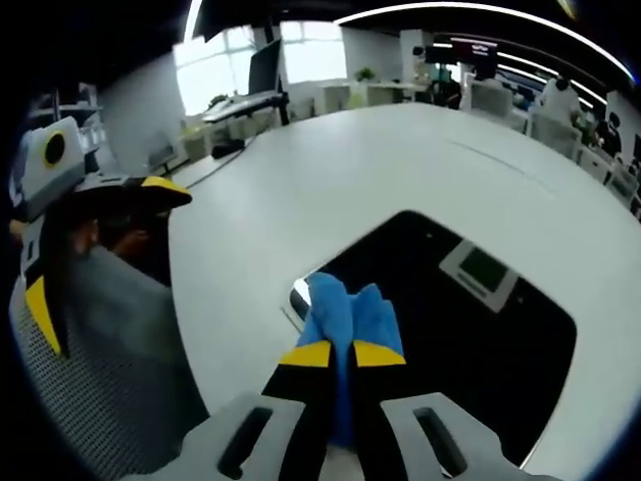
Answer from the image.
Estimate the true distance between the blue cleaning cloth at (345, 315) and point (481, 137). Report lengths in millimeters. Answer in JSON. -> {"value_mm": 632}
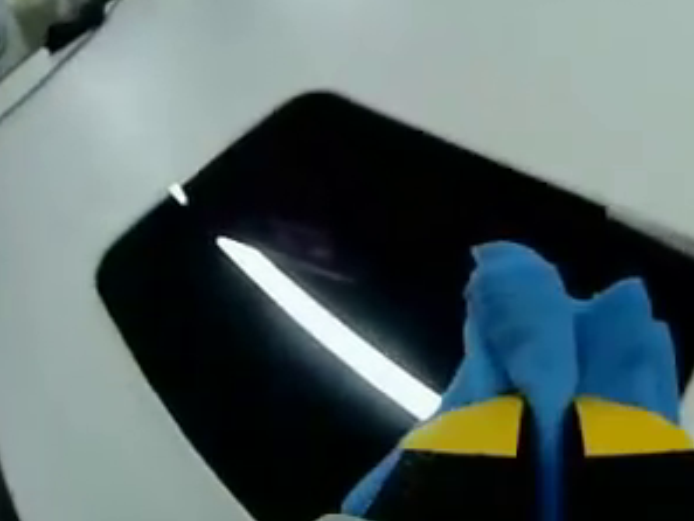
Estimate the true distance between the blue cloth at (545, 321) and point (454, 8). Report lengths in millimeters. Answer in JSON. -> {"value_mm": 264}
